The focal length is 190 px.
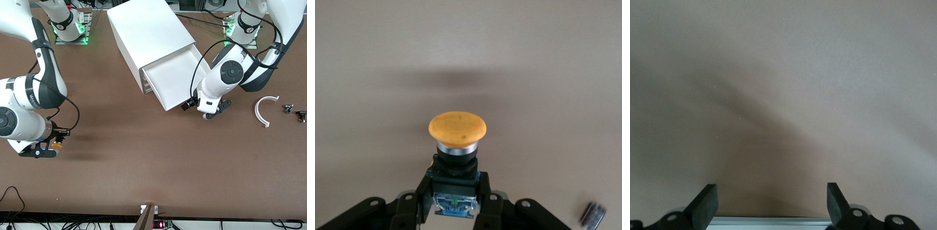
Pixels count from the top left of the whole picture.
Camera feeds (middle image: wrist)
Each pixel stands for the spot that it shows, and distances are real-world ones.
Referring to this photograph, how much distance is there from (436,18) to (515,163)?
0.311m

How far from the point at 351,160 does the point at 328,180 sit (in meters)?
0.067

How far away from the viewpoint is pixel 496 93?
0.343m

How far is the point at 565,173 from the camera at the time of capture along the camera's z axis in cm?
40.3

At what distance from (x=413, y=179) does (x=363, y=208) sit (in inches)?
11.51

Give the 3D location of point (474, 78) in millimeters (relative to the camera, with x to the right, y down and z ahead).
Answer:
(9, -67, 333)

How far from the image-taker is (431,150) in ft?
1.201

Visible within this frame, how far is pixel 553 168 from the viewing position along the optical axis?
1.302ft

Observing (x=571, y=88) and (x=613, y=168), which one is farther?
(x=613, y=168)

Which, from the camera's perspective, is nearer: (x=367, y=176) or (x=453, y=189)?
(x=453, y=189)

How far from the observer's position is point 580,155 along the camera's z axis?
393mm

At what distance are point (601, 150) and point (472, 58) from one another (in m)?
0.335

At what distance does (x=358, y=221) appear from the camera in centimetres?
9.6

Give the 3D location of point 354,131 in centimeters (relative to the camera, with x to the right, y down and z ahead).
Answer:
(-21.6, 3.0, 34.5)

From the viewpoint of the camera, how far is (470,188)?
5.33 inches

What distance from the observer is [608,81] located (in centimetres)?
35.1

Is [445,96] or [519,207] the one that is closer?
[519,207]
